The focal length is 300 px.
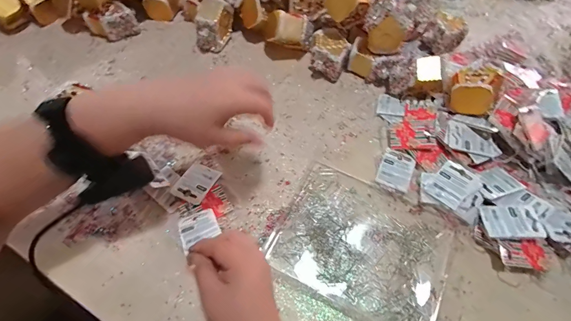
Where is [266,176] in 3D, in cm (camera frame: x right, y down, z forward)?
(-2.7, 2.3, 42.6)

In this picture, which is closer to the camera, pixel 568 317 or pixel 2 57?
pixel 568 317

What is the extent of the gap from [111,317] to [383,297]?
309 mm

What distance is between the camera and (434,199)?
0.395 m

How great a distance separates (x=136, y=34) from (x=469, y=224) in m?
0.641

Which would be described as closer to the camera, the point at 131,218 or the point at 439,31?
the point at 131,218

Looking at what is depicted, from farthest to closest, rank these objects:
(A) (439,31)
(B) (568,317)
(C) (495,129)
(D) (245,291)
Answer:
(A) (439,31) > (C) (495,129) > (B) (568,317) > (D) (245,291)

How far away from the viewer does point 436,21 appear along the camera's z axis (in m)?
0.520

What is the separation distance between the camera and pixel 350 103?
493 mm

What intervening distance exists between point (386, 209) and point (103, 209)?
376mm

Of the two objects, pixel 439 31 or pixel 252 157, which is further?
pixel 439 31

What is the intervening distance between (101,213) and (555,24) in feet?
2.870

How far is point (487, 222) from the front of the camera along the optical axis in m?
0.370

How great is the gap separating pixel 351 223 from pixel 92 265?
32.4 cm

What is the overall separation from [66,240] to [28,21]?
1.595 ft

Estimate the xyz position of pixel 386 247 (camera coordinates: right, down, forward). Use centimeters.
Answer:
(12.6, 10.8, 37.6)

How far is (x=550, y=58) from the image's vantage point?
554mm

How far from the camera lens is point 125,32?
569 mm

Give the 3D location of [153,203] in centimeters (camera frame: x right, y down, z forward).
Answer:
(-17.7, 5.7, 40.4)

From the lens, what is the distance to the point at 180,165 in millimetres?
434

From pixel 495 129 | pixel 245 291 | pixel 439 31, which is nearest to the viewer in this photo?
pixel 245 291

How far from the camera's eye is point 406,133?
1.442 ft

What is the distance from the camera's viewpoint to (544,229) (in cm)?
35.3
